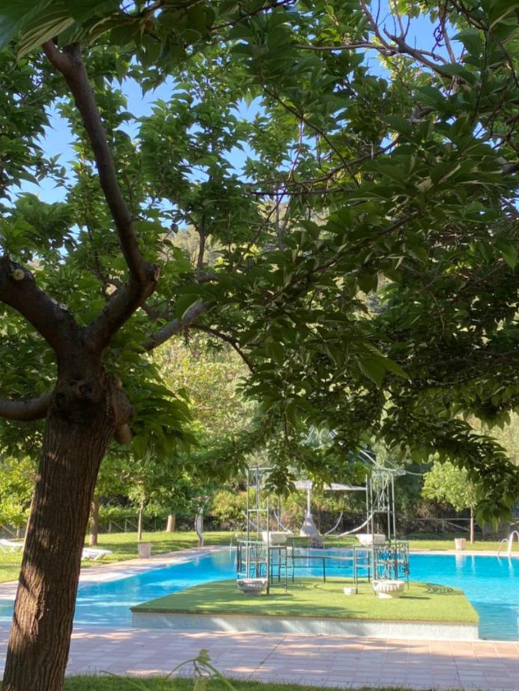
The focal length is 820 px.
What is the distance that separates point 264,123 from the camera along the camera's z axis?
19.5 feet

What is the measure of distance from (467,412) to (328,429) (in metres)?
0.76

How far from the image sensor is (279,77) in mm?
3302

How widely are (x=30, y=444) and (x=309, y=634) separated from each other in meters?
7.21

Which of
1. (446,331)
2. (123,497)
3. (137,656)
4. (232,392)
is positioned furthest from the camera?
(123,497)

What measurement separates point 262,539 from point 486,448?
52.8 ft

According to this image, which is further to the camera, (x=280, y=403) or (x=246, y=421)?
(x=246, y=421)

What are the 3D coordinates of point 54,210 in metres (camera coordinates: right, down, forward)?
(-1.29, -0.85, 5.19)

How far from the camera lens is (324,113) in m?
3.85

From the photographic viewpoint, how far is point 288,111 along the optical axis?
3768mm

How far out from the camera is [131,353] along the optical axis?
13.2 feet

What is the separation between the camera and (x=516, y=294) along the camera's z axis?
150 inches

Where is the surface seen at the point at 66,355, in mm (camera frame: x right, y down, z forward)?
(-868, 42, 3732)

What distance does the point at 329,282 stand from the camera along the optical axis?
9.26ft

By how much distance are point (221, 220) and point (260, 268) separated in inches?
89.7

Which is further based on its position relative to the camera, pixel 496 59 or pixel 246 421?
pixel 246 421

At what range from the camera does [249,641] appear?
10.4 metres

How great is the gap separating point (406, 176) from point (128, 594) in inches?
615

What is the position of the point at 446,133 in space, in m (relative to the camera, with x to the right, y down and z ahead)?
(0.61, -0.69, 2.65)

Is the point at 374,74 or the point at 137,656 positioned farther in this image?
the point at 137,656

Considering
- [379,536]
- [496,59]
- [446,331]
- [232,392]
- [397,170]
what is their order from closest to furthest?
[397,170] → [496,59] → [446,331] → [379,536] → [232,392]

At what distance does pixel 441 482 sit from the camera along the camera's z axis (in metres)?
26.7

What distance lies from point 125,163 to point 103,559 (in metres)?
17.5
